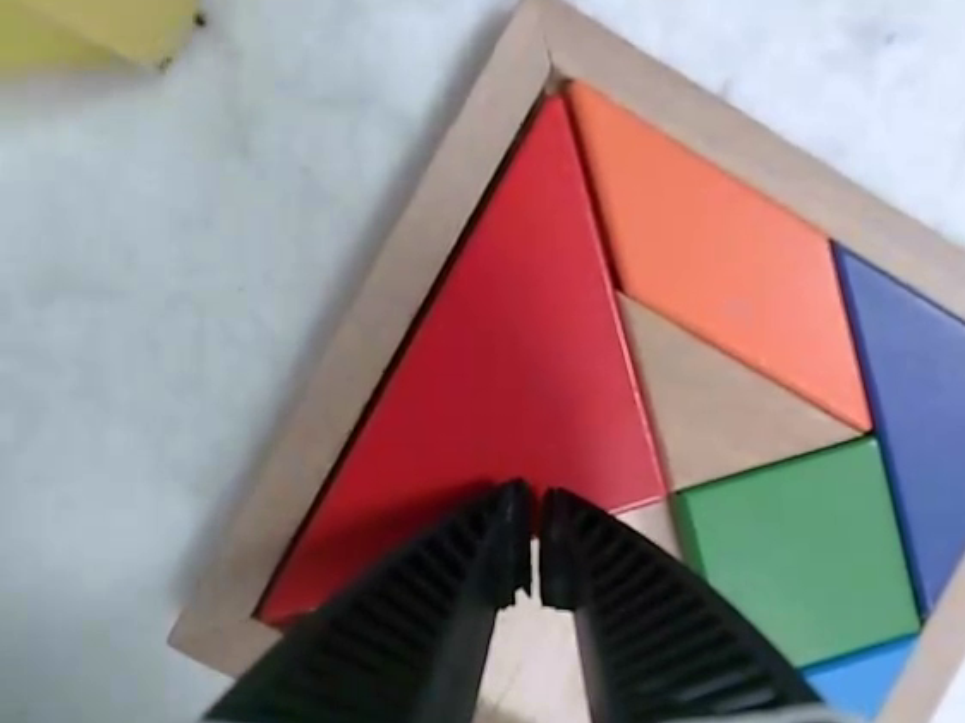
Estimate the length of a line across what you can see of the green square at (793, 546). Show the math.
Physical size ≈ 3.5 cm
Edges: (770, 466), (827, 659)
Apparent size = √((827 − 770)² + (659 − 466)²) = 201 px
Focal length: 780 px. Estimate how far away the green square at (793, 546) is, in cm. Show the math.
Depth = focal length × physical size ÷ apparent size = 780 × 3.5 ÷ 201 = 13.6 cm
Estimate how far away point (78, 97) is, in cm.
12.6
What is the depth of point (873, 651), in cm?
13.4
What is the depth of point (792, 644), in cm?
13.3
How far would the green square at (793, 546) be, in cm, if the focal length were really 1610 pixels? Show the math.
Depth = focal length × physical size ÷ apparent size = 1610 × 3.5 ÷ 201 = 28.0 cm
